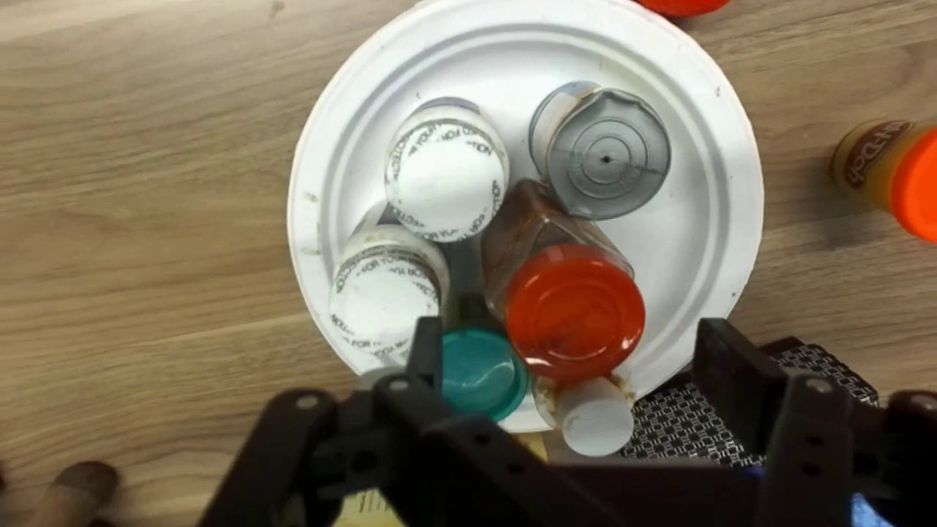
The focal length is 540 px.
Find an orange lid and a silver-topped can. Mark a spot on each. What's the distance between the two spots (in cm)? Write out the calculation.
Orange lid: at (574, 312), depth ~ 16.5 cm
Silver-topped can: at (600, 141), depth ~ 19.1 cm
Gap across the image ~ 6.0 cm
Depth gap = 19.1 - 16.5 = 2.6 cm
Distance = sqrt(gap across the image**2 + depth gap**2) = sqrt(6.0**2 + 2.6**2) = 6.5 cm
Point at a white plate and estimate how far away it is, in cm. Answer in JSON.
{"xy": [489, 52], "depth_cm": 23.0}
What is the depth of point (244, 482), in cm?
8.8
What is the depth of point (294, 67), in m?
0.241
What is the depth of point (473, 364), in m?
0.236
